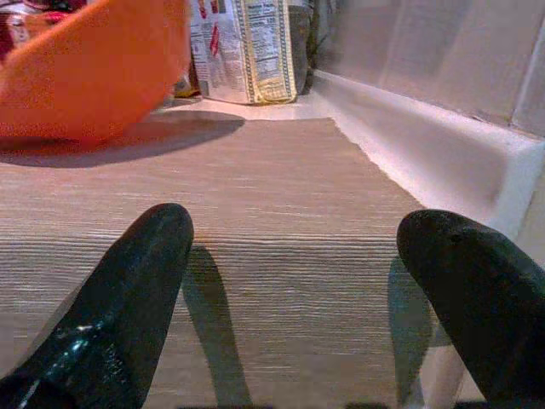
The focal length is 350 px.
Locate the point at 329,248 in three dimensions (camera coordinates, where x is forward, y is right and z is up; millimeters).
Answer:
(119, 20, -17)

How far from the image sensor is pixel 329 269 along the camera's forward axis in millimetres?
122

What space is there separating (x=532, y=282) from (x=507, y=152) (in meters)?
0.071

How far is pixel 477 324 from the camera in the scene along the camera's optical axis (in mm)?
74

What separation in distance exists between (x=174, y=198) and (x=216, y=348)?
0.212 ft

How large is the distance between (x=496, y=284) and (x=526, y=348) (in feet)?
0.039

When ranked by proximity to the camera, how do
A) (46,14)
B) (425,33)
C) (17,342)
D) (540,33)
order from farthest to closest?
(46,14), (425,33), (17,342), (540,33)

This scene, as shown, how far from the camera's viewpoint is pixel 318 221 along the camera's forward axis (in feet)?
0.428

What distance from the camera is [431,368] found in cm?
14.6

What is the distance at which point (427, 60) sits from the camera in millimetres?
191

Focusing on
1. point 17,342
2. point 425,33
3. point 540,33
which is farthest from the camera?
point 425,33

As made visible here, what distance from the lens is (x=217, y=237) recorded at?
0.395 feet

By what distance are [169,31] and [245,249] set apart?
151 millimetres

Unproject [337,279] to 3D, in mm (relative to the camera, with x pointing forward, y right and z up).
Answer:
(123, 24, -28)

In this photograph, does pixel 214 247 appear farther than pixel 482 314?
Yes

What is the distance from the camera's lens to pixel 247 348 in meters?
0.138

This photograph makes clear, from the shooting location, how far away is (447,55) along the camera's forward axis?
0.171 meters

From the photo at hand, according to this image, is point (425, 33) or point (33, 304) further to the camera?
point (425, 33)

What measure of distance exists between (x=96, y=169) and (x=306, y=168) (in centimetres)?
11.4

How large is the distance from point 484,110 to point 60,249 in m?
0.172

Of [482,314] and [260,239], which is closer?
[482,314]

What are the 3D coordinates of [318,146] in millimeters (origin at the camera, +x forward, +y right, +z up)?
(232, 31, 36)

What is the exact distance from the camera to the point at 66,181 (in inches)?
6.65
